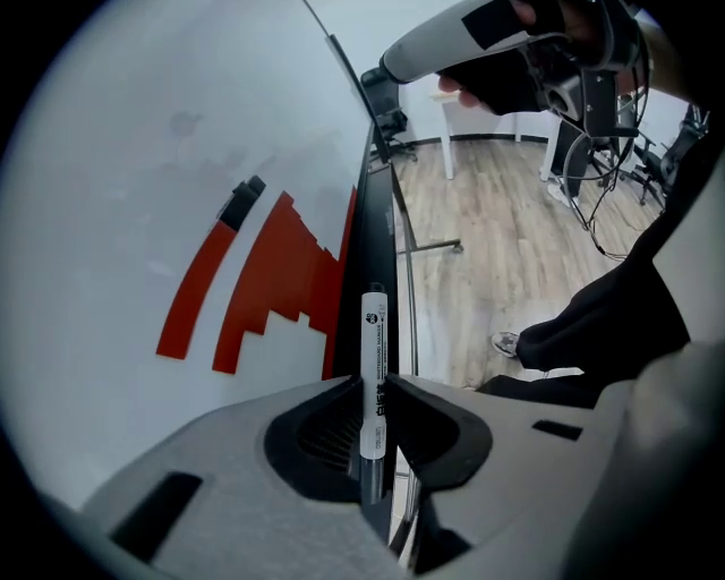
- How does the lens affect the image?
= Fisheye distortion with dark corners.
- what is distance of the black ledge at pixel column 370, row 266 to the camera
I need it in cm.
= 15.5
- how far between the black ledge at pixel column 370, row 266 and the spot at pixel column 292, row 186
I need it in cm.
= 9.1
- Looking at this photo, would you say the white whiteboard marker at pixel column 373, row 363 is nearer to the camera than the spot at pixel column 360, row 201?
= Yep
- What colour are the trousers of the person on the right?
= The trousers are black.
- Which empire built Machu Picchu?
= The Inca Empire.
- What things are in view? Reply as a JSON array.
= ["marker", "whiteboard", "red shapes on the whiteboard", "gripper", "handheld device with cables", "office chairs", "table", "wooden floor", "person's leg", "shoe"]
